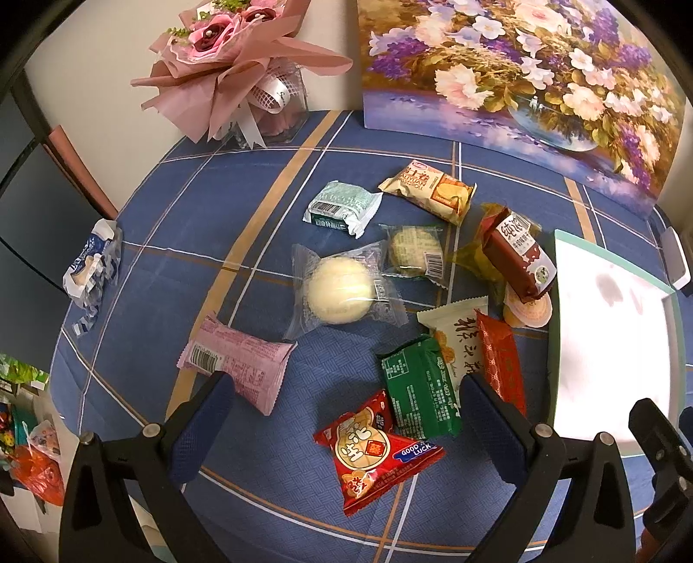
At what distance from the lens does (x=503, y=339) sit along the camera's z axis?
0.190 metres

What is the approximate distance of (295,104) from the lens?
36.4 centimetres

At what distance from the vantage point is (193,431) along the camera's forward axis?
67 millimetres

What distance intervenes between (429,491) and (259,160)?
47.8cm

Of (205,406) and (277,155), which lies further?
(277,155)

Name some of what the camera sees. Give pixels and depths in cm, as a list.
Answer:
- yellow wrapper [477,256]: 22.3 cm
- table [245,188]: 34.5 cm

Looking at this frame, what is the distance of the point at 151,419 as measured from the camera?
0.689 feet

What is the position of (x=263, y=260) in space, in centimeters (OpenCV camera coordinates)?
(-8.9, -4.0, 27.9)

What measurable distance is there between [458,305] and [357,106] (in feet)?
1.421

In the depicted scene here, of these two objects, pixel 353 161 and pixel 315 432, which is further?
pixel 353 161

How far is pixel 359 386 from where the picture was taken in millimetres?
210

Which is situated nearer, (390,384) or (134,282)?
(390,384)

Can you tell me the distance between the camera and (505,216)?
0.605ft

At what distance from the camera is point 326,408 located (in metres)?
0.205

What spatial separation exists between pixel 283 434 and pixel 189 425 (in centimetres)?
15.2

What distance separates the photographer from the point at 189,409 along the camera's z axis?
73 mm

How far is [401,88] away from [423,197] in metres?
0.212

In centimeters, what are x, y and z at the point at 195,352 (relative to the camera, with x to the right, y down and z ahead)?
(-13.3, 4.9, 20.5)
